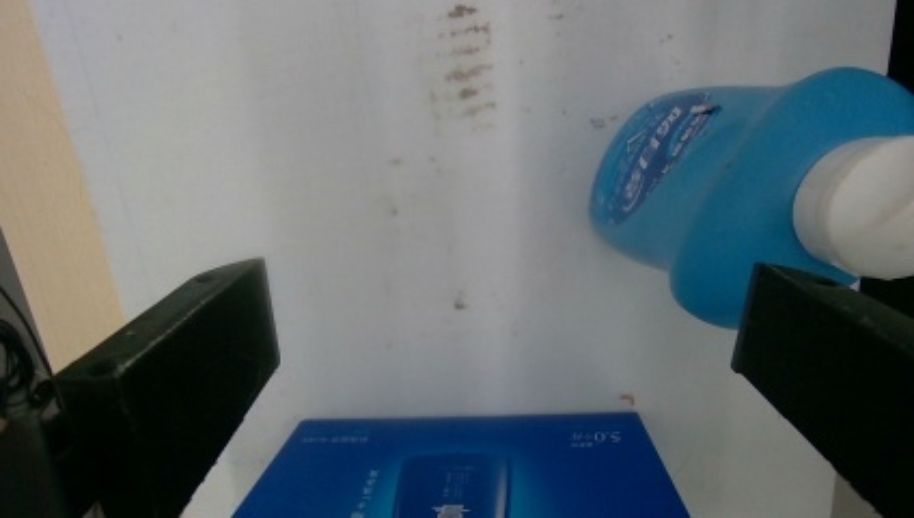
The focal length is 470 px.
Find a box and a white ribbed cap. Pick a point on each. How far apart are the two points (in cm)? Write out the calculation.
Box: at (531, 467), depth ≈ 28.1 cm
White ribbed cap: at (854, 195), depth ≈ 10.4 cm
Difference across the image ≈ 14.6 cm
Depth difference = 28.1 - 10.4 = 17.7 cm
Total distance = √(difference across the image² + depth difference²) = √(14.6² + 17.7²) = 22.9 cm
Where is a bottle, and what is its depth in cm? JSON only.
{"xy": [753, 175], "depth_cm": 12.9}
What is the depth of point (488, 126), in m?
0.29
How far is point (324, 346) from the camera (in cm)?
33.3
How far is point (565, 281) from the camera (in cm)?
30.8
